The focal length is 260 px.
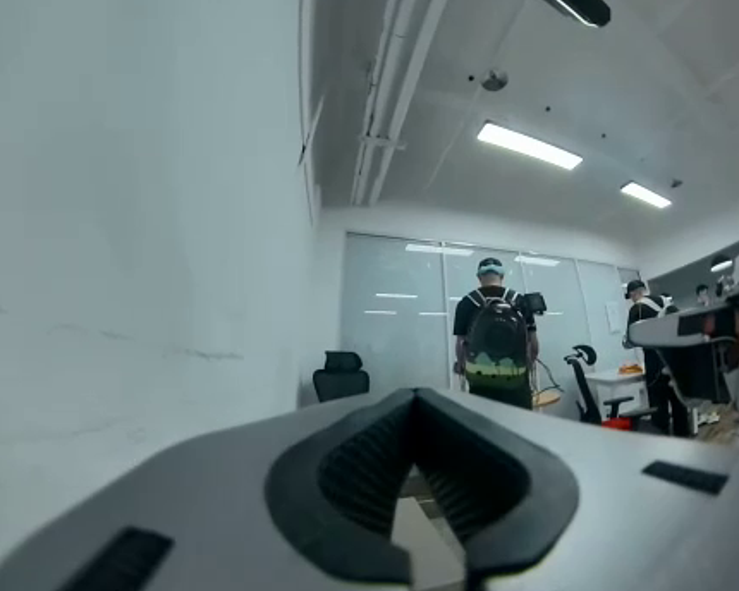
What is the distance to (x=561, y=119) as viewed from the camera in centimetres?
200.7

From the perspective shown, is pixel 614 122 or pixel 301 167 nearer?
pixel 301 167

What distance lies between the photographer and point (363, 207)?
2.560m

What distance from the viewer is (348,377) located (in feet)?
6.381

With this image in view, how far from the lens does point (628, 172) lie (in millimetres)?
2381

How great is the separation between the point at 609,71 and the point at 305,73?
293.8cm

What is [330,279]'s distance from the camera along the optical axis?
233.0 centimetres

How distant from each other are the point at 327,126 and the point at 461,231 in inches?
69.52

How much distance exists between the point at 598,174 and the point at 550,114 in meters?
1.357

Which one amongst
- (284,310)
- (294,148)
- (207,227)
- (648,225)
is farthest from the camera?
(648,225)

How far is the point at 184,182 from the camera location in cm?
37.0

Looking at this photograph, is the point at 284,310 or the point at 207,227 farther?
the point at 284,310

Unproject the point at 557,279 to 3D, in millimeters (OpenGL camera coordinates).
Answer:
(2304, 157, -2691)

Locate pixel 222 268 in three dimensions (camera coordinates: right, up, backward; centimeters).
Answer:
(-34.1, 5.5, -57.2)

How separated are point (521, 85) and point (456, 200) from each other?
1427 millimetres

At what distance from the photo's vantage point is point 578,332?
8.405 feet

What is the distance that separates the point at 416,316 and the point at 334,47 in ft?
7.807

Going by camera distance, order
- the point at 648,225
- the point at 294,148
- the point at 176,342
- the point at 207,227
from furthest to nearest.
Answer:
the point at 648,225
the point at 294,148
the point at 207,227
the point at 176,342

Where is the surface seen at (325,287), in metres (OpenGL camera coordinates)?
(-0.388, 0.066, -2.304)

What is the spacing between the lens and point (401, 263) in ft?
8.185

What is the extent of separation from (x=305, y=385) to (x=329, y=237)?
1.320 meters

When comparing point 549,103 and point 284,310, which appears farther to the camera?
point 549,103

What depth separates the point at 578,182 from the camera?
2.690 meters
